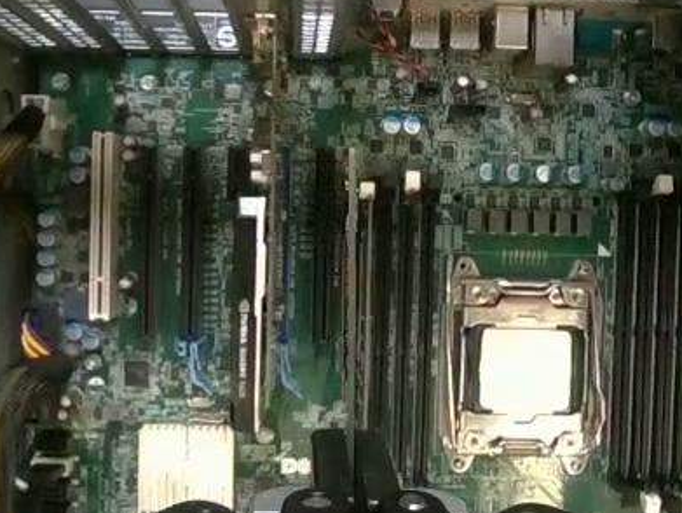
[request] Compare the depth of the spot at (443, 49) and the spot at (225, 9). Which is farther? Answer in a sentence.
[reply] Of the spot at (443, 49) and the spot at (225, 9), the camera is farther from the spot at (443, 49).
[request] Estimate the camera's range to the spot at (227, 16). Answer in inches. Round it. Answer in a sentence.
[reply] The spot at (227, 16) lies at roughly 10 in from the camera.
[request] Need depth of the spot at (452, 267) from the camera. Answer in inches. Round it. Answer in a sentence.
[reply] The z-distance from the camera to the spot at (452, 267) is 13 in.
[request] Estimate the camera's range to the spot at (220, 157). Answer in inches. Round it. Tell me briefly.
[reply] The spot at (220, 157) is at a depth of 13 in.
[request] Can you tell if the spot at (332, 260) is more than 8.3 in away from the camera? (yes/no)
[reply] Yes.
[request] Camera distance of the spot at (630, 201)? Answer in inches. Round it. Answer in a sentence.
[reply] The picture puts the spot at (630, 201) at a depth of 13 in.
[request] In the actual world, the spot at (630, 201) is how far from the spot at (443, 49)? Answer in inches. Round it. Answer in a sentence.
[reply] Measured point to point, the spot at (630, 201) and the spot at (443, 49) are 4 in apart.
